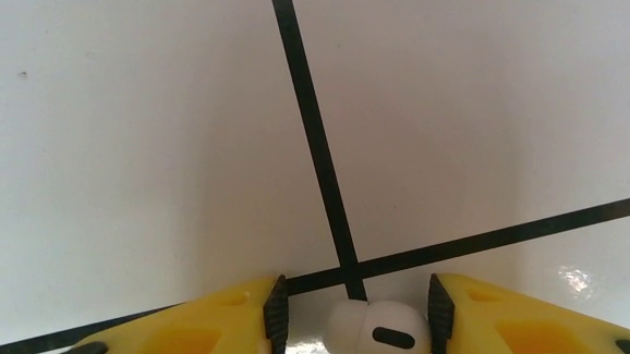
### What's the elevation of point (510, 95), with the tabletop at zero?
around 0.0 cm

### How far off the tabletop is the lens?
around 8.9 cm

